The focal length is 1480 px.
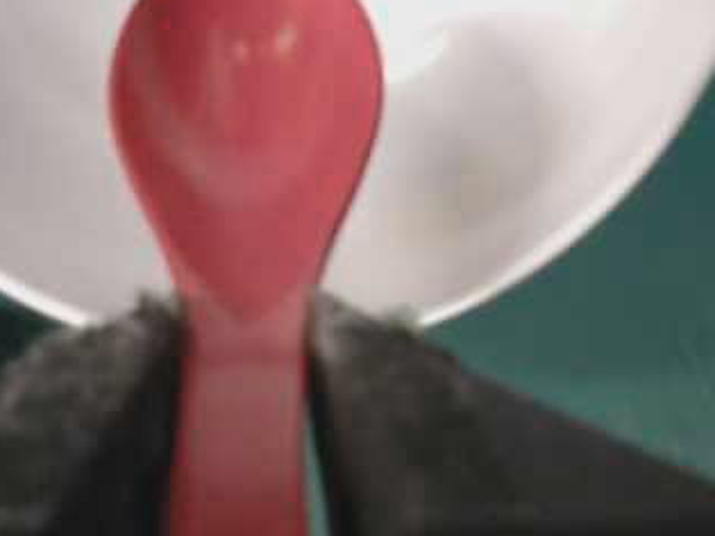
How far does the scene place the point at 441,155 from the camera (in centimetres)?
25.0

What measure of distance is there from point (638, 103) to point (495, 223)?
0.03 m

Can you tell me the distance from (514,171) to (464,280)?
2.7 centimetres

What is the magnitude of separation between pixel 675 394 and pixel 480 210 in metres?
0.07

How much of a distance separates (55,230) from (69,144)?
23 millimetres

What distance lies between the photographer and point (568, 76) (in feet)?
0.79

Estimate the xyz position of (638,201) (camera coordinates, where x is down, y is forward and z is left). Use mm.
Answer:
(-13, 281, -53)

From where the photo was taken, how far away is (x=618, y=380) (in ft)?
0.94

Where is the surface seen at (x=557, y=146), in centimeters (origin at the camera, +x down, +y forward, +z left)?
(-1.9, 23.3, -3.1)

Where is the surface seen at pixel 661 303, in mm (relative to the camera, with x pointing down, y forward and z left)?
(7, 283, -57)

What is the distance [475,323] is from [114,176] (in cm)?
7.8

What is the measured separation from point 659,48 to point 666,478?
13.2 cm

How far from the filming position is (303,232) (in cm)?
17.8

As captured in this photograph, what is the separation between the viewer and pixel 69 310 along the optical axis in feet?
0.73

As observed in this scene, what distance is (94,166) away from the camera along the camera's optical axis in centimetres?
25.2

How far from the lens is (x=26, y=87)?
25.4 cm

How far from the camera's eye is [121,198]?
0.819 ft

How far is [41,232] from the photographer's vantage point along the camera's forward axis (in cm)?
23.4
